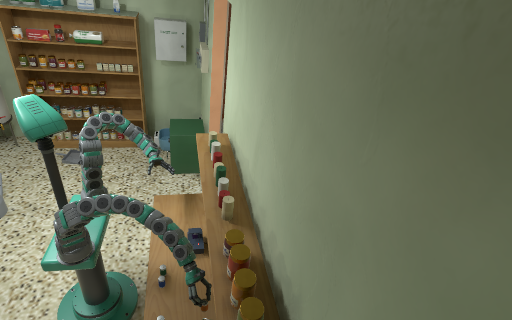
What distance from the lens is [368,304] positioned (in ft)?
1.781

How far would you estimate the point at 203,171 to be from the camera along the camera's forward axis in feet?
5.237

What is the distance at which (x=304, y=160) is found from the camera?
808mm

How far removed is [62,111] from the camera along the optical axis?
3.821 metres

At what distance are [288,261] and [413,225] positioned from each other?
1.861 ft

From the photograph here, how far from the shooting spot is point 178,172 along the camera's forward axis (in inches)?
148.88

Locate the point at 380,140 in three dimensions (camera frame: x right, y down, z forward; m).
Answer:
(0.203, -0.032, 0.502)

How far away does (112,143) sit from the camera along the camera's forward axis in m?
4.067

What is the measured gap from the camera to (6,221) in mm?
2877

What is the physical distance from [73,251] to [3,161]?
2.857 meters

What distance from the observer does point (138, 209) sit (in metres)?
1.403

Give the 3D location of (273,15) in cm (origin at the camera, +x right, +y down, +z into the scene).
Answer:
(5.9, -49.0, 104.3)

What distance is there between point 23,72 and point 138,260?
8.623 feet

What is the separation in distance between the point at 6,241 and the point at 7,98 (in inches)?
79.68

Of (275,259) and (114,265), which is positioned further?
(114,265)

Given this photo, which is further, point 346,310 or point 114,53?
point 114,53

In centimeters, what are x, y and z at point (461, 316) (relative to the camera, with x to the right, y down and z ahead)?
(24.2, 18.5, 36.2)

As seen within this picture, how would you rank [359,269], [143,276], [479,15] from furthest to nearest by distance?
[143,276], [359,269], [479,15]

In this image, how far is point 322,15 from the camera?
2.274ft

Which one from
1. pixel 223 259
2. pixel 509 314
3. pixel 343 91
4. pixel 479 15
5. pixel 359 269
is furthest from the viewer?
pixel 223 259

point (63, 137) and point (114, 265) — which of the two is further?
point (63, 137)

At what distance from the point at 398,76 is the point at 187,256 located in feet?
3.916

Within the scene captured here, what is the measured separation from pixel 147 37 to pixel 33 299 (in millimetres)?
2930
